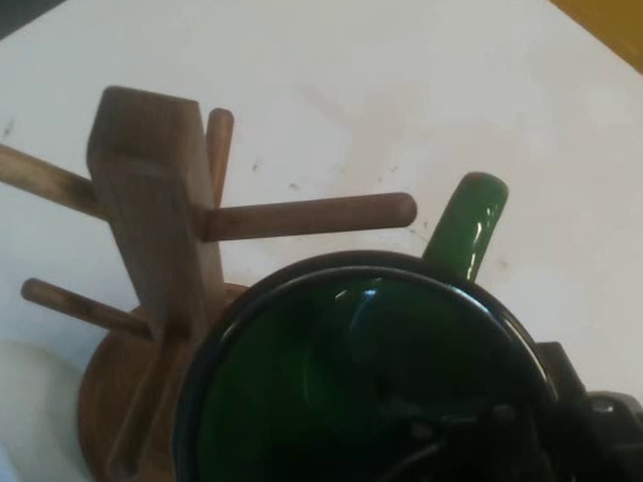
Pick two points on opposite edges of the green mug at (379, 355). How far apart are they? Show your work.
Actual span ≈ 8.4 cm
Endpoints: (176, 466), (490, 296)
Apparent span = √((490 − 176)² + (466 − 296)²) = 357 px
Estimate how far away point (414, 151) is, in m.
0.528
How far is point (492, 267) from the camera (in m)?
0.504
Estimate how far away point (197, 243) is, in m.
0.211
